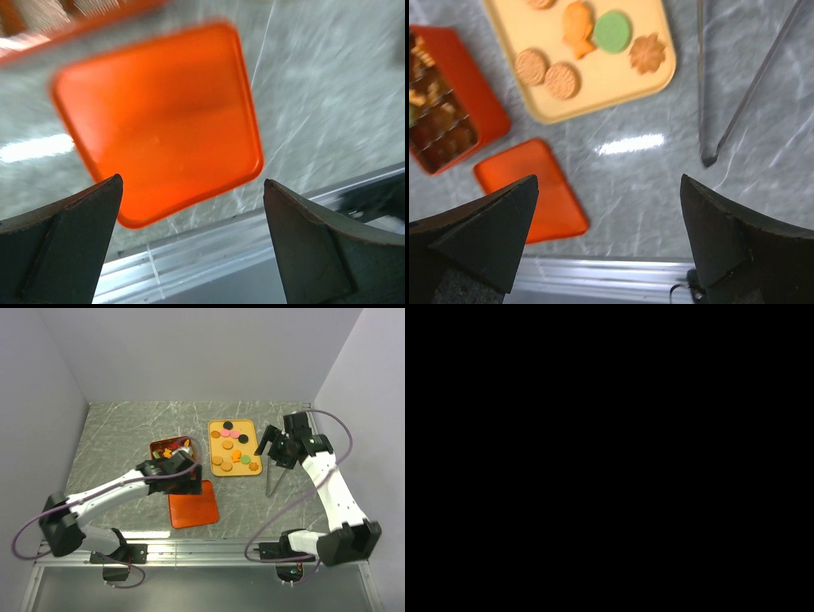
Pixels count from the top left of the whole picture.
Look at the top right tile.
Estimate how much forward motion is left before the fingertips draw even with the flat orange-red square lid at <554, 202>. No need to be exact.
Approx. 5 inches.
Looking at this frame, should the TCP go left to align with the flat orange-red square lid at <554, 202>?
Yep.
